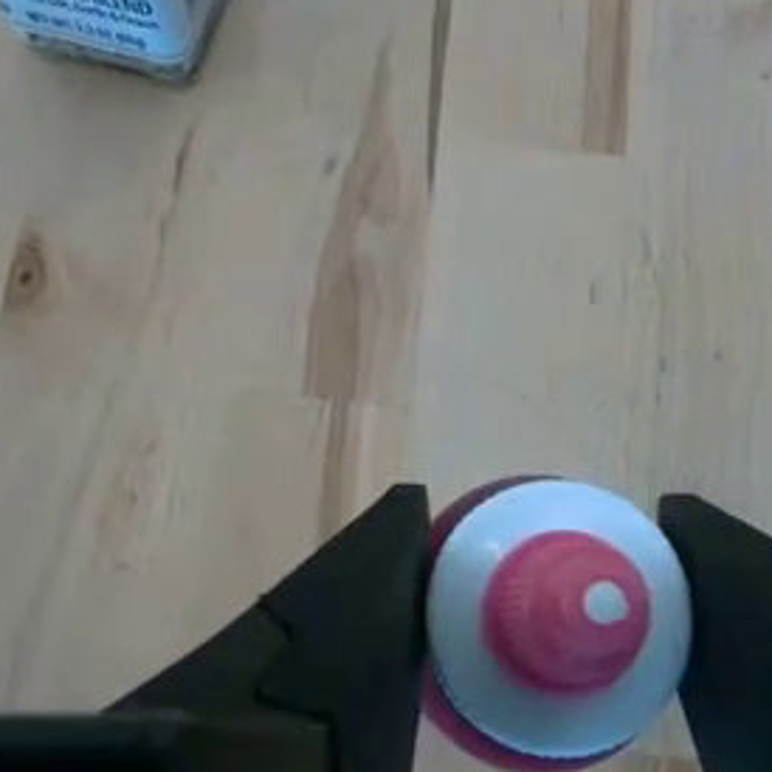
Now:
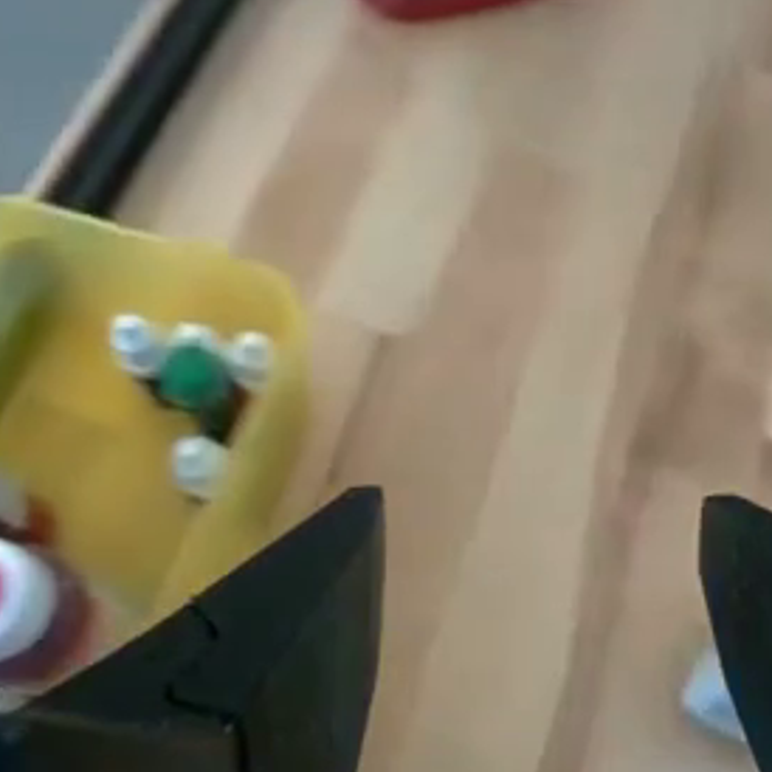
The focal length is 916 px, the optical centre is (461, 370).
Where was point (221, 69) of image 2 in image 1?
out of view
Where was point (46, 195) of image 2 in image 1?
out of view
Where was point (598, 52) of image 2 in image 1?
out of view
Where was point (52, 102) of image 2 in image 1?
out of view
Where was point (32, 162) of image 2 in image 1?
out of view
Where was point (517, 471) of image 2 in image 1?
out of view
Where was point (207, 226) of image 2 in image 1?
out of view
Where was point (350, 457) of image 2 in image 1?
out of view
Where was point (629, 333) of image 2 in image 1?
out of view
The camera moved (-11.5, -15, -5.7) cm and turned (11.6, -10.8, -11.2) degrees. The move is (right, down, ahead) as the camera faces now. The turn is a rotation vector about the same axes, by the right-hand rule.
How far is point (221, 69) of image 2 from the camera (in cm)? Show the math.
Match in image 1: out of view, so can't triangulate
Depth ~ 41.3 cm
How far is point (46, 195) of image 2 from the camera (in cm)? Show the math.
Match in image 1: out of view, so can't triangulate
Depth ~ 36.2 cm
